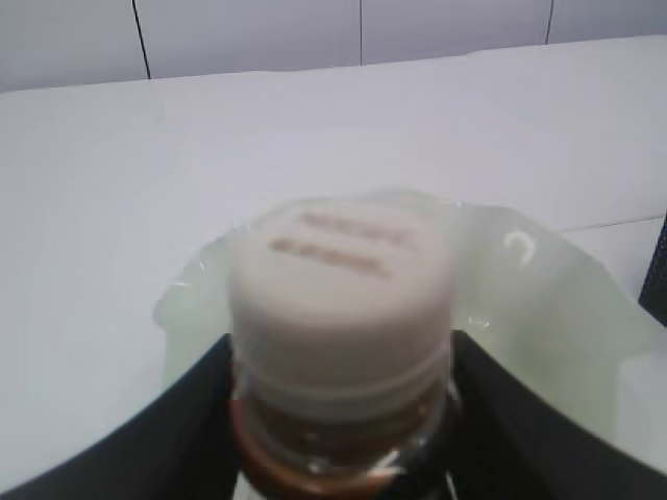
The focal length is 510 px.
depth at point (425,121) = 61.4 centimetres
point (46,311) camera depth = 32.5 centimetres
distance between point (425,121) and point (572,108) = 18.4 centimetres
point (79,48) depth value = 84.5 centimetres
